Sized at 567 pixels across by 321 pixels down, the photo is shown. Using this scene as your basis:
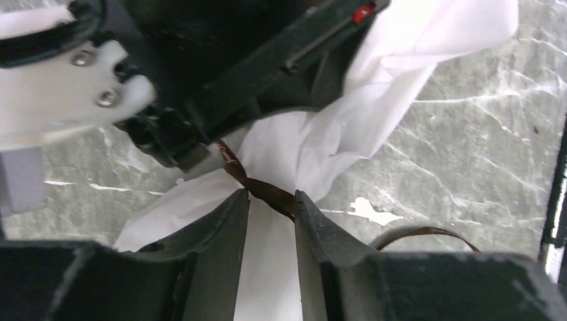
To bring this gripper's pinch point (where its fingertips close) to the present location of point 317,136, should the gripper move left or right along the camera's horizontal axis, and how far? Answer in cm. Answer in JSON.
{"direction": "right", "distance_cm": 2.6}

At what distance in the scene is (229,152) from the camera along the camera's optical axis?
0.616 feet

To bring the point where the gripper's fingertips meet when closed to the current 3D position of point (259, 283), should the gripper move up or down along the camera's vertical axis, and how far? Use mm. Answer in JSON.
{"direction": "down", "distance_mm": 62}

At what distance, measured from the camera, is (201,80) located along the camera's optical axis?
75 mm

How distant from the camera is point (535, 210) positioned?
0.20 metres

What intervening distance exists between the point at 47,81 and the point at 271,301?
17.1 centimetres

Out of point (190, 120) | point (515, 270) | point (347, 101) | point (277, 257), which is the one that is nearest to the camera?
point (515, 270)

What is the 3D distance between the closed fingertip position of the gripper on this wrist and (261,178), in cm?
3.0

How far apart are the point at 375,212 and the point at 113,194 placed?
181 millimetres

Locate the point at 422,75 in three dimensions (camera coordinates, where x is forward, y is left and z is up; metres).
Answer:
(0.166, -0.081, 0.050)

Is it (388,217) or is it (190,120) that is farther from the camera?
(388,217)

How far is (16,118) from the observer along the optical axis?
0.07 m

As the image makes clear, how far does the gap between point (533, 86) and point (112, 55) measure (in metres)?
0.24

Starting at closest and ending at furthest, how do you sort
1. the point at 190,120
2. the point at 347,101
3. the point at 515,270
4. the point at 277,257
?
the point at 515,270 < the point at 190,120 < the point at 347,101 < the point at 277,257

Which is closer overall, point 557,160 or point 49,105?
point 49,105

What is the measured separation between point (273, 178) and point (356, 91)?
0.07m

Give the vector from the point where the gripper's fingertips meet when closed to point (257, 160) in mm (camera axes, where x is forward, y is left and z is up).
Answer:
(29, 9, 19)

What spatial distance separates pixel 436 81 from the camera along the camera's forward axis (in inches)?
7.49

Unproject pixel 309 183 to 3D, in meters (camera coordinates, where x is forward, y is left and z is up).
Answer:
(0.171, -0.016, -0.013)

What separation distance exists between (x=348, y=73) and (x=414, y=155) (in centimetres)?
7.9

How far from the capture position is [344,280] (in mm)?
41

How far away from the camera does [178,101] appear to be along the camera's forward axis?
7.4 cm

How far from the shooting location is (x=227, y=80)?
0.250 feet

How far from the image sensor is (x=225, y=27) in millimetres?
76

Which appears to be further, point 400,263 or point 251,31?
point 251,31

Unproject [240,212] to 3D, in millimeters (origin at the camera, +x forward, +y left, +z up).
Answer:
(121, 18, -21)

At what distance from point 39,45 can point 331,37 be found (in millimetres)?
86
